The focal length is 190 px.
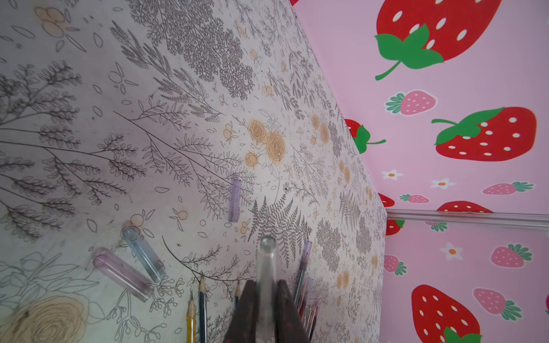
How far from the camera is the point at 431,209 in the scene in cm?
72.7

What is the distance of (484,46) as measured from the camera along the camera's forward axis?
0.32 m

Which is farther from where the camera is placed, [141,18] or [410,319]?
[410,319]

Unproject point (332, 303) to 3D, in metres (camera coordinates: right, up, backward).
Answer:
(0.133, -0.239, -0.390)

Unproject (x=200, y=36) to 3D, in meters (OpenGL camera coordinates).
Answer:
(-0.069, 0.138, -0.199)

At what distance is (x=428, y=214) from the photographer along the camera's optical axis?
2.407 ft

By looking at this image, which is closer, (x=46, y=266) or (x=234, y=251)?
(x=46, y=266)

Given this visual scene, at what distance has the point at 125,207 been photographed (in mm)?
145

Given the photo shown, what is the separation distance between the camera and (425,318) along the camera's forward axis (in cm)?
61.8

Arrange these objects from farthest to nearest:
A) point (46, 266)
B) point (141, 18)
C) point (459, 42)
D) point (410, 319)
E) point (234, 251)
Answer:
point (410, 319), point (459, 42), point (234, 251), point (141, 18), point (46, 266)

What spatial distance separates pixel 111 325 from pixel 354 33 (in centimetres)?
50.1

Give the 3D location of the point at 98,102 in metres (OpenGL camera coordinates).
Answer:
(-0.121, 0.051, -0.137)

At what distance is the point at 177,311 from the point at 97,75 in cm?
18.6

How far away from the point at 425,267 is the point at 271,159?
2.495 feet

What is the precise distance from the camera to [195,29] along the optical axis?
0.20m

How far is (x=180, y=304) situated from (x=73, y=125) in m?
0.15

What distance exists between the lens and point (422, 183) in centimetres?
62.6

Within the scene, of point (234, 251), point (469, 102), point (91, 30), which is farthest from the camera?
point (469, 102)

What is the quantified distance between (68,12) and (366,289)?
714 mm

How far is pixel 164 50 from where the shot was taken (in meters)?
0.17

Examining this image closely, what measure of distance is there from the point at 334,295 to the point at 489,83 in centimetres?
48.2

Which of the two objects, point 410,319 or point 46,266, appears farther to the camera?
point 410,319

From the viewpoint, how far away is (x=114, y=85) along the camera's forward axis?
0.473ft
